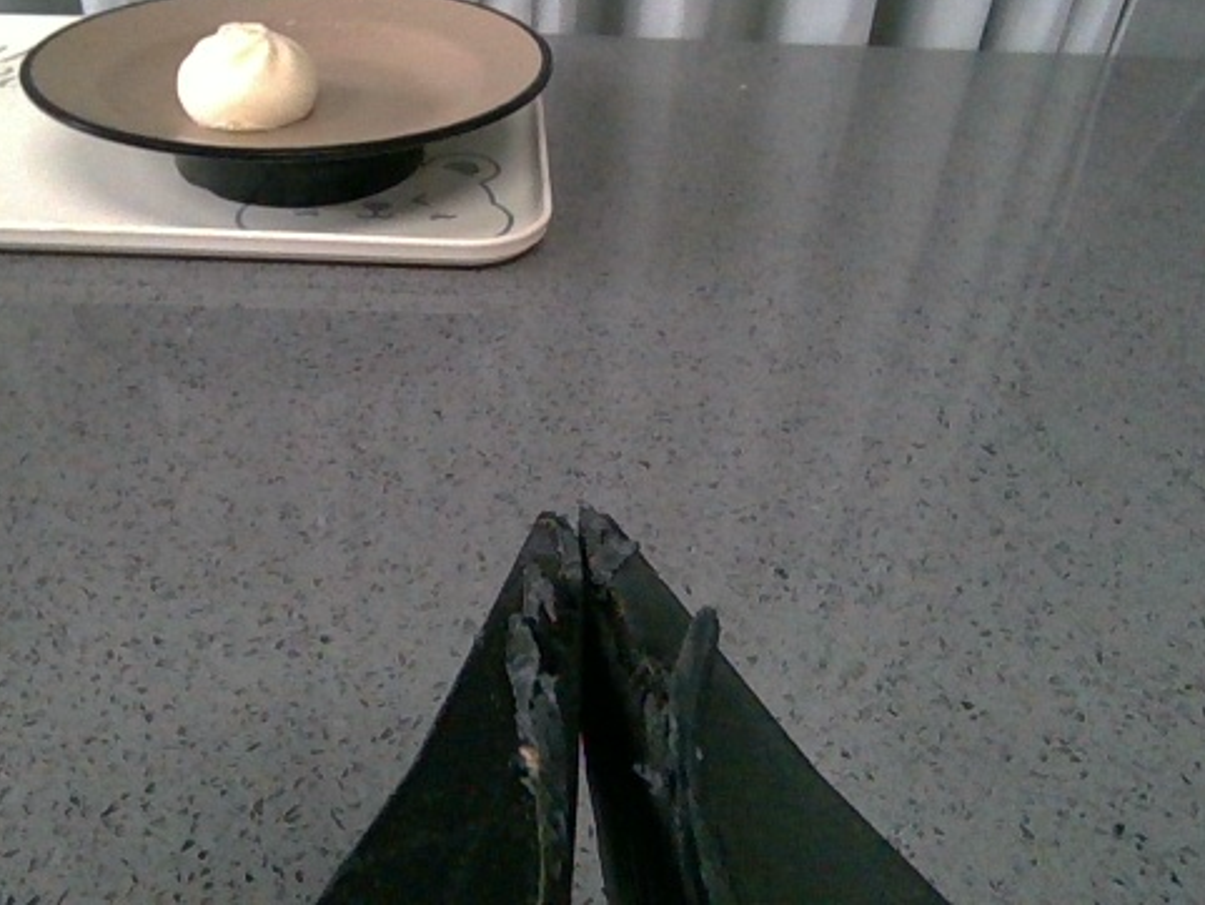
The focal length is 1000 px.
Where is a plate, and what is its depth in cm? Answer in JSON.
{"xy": [422, 66], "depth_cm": 49.7}
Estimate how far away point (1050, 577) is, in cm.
25.7
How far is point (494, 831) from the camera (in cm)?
6.0
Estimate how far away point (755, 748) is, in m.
0.067
